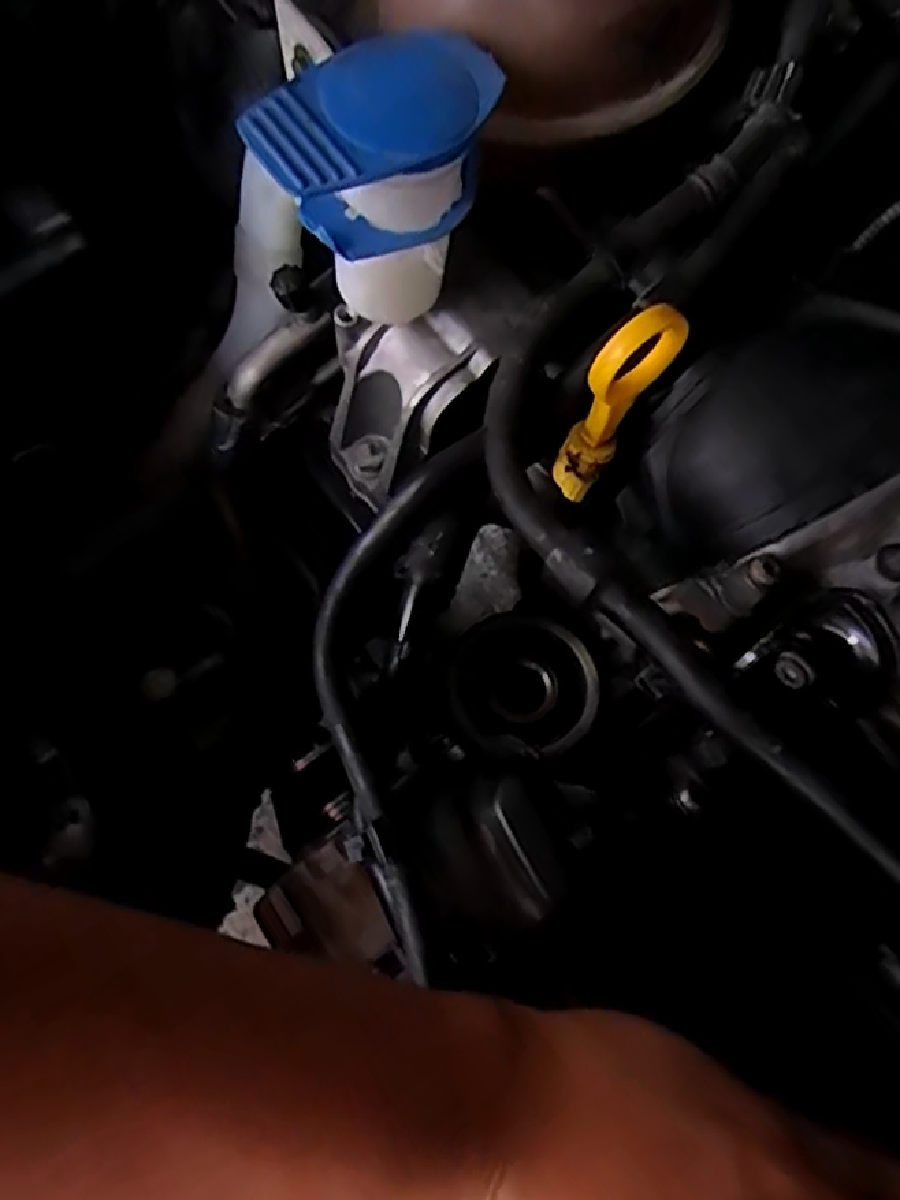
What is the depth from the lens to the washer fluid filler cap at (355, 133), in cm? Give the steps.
Edge pixels: (297, 209), (505, 77)
Actual size parallel to the image plane: about 9.2 cm
Apparent size = sqrt((505 - 297)^2 + (209 - 77)^2) = 246 px
Focal length: about 850 px
Distance from the camera = focal length * actual size / apparent size = 850 * 9.2 / 246 = 31.8 cm
